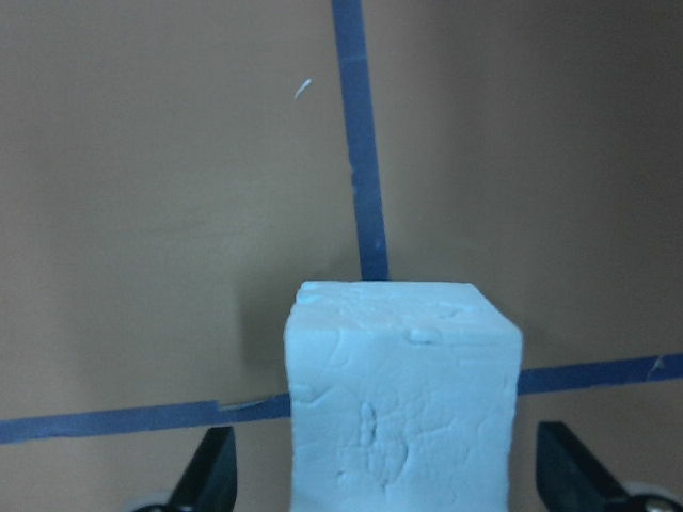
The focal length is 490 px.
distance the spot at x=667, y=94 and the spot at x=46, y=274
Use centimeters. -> approximately 22.4 cm
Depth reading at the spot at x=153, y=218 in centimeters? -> approximately 17.4 cm
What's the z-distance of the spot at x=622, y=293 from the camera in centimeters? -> approximately 17.7 cm
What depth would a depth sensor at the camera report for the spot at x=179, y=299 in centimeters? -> approximately 17.9 cm
